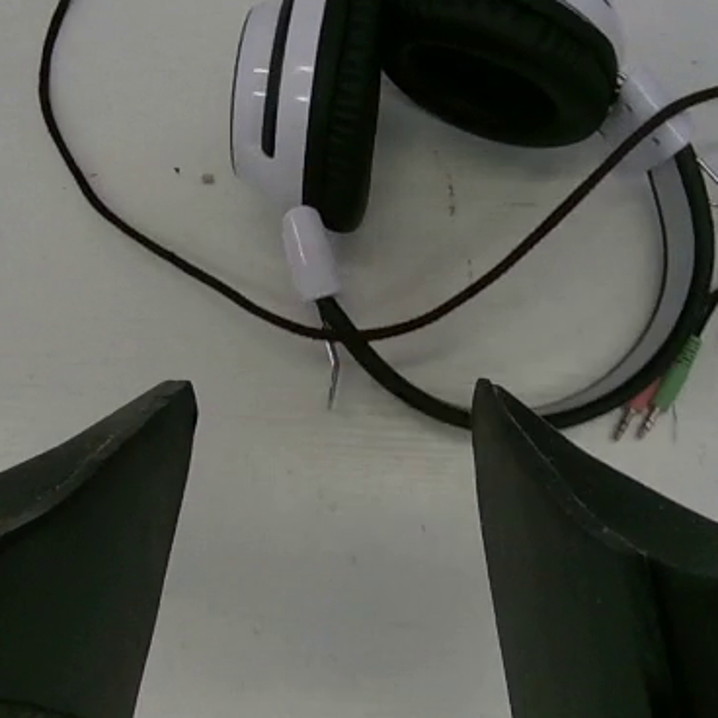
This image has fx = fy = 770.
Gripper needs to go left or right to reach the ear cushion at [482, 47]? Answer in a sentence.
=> The ear cushion at [482, 47] lies to the gripper's right.
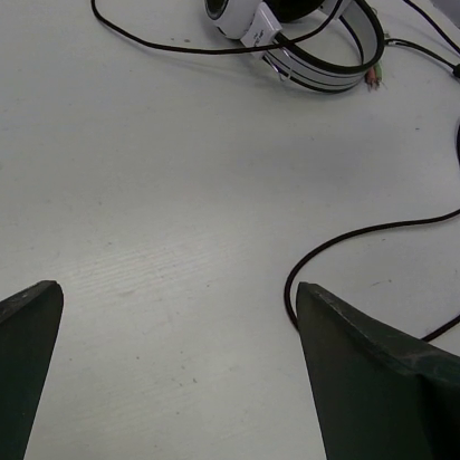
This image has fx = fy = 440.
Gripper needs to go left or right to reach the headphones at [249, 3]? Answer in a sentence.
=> The headphones at [249, 3] lies to the gripper's right.
